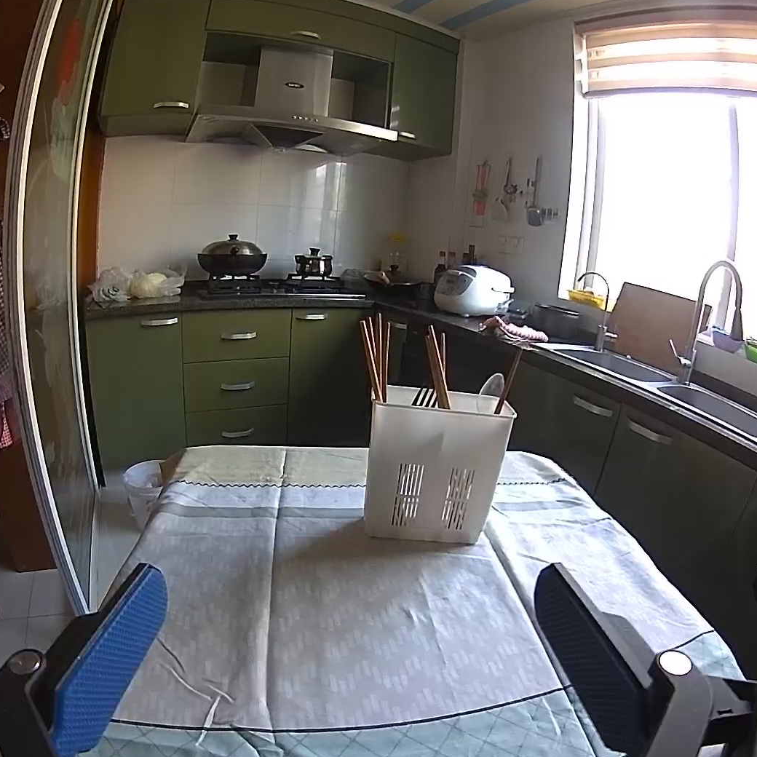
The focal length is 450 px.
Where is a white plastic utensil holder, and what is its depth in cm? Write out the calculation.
Location: (437, 469)
Edges: (368, 459), (499, 471)
Apparent size = √((499 − 368)² + (471 − 459)²) = 132 px
Physical size ≈ 13.7 cm
Distance from the camera = focal length × physical size ÷ apparent size = 450 × 13.7 ÷ 132 = 46.7 cm
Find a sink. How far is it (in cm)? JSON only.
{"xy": [710, 404], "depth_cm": 103.3}
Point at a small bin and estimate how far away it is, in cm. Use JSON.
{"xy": [145, 485], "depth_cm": 161.3}
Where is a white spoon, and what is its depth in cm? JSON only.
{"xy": [490, 392], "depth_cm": 47.0}
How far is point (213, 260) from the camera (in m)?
1.806
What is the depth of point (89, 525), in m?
1.405
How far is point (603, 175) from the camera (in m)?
1.460
